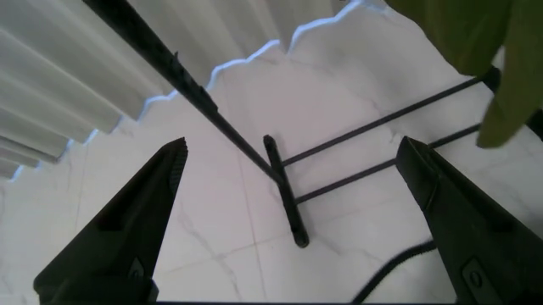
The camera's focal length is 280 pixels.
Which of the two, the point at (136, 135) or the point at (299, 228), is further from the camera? The point at (136, 135)
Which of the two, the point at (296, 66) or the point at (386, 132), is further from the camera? The point at (296, 66)
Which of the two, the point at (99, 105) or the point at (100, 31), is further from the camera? The point at (99, 105)
